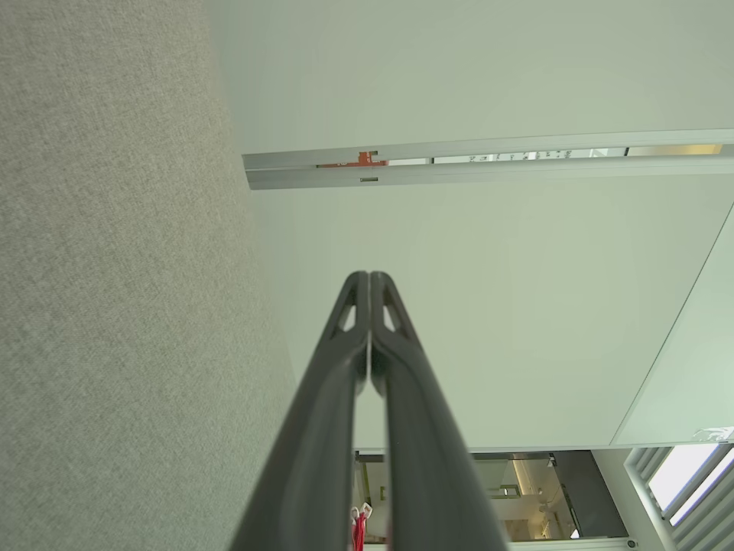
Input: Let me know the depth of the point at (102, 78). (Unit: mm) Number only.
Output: 183
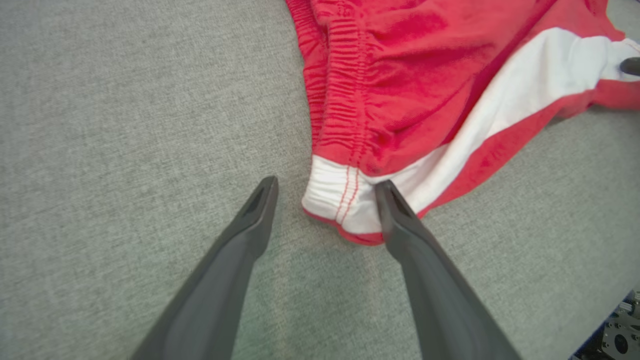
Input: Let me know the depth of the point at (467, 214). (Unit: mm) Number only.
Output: 126
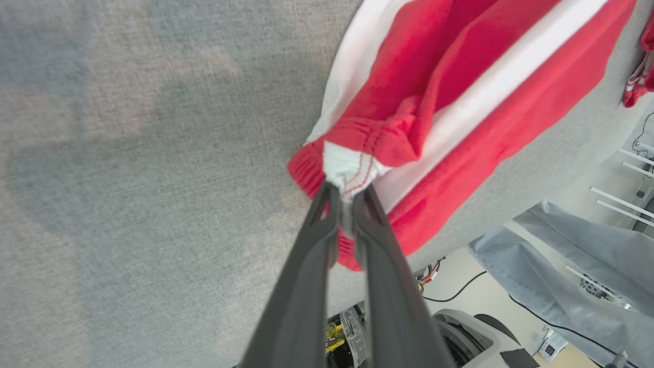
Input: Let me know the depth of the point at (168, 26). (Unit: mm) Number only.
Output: 106
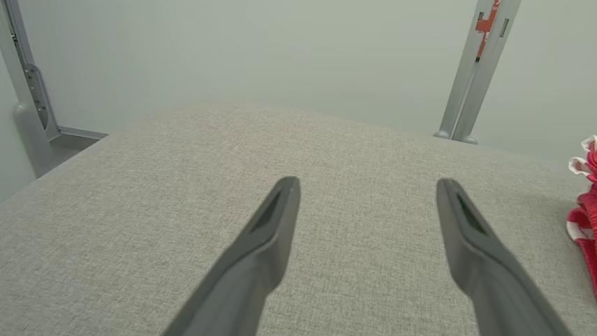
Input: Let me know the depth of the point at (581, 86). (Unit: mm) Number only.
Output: 625
